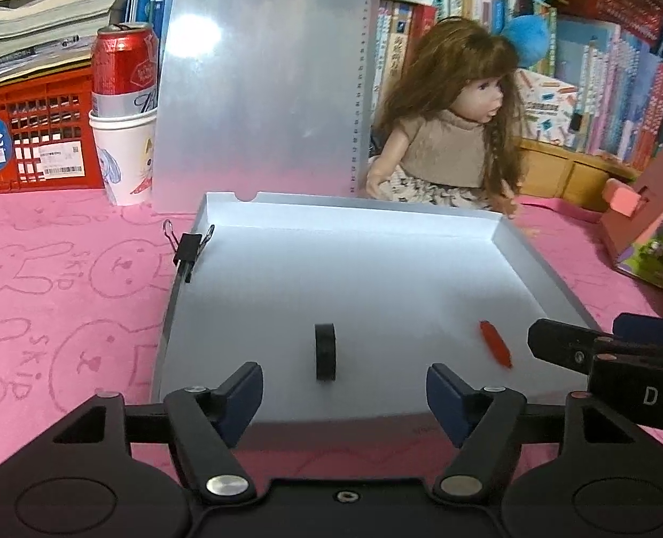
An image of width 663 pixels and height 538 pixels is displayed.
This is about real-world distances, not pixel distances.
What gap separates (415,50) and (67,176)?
1.364 feet

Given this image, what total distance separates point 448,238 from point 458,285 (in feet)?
0.25

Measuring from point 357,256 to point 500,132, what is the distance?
0.748ft

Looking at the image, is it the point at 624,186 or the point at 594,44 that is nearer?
the point at 624,186

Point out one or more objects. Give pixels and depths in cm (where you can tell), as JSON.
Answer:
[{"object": "counter", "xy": [45, 279], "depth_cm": 26.3}, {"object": "black ring", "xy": [326, 353]}, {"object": "shallow white tray", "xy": [532, 257], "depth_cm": 34.1}]

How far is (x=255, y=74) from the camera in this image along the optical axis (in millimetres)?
363

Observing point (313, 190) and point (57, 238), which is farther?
point (313, 190)

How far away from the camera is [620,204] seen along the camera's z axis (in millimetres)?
403

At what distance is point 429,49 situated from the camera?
34.3 centimetres

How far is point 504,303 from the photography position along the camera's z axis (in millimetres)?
318

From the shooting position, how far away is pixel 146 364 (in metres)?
0.22

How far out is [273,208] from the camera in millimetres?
355

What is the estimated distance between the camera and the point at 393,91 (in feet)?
1.31

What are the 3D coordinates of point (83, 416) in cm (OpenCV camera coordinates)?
(-6.0, 3.5, 7.8)

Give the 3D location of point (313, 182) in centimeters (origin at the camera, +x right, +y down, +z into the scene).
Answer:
(-1.9, -8.8, 40.3)

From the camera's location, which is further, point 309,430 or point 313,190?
point 313,190

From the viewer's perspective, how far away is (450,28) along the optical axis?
338mm

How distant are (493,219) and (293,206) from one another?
206mm
